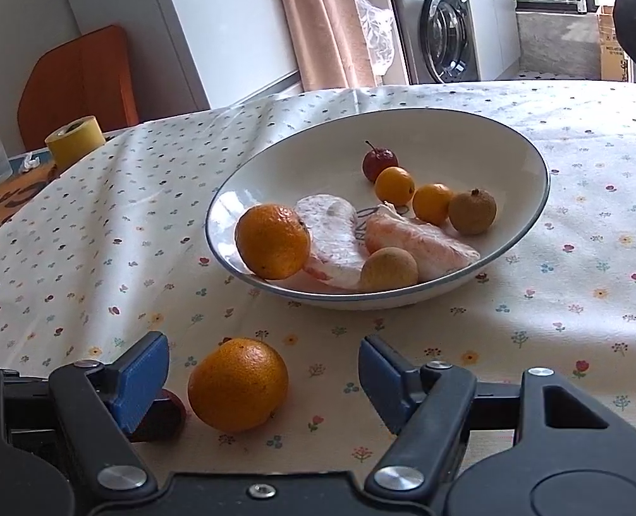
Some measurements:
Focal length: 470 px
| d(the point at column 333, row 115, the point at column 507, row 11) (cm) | 231.4 |
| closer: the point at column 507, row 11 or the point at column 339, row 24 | point at column 339, row 24 |
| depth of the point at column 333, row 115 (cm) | 46.8 |
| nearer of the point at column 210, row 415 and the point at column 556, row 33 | point at column 210, row 415 |
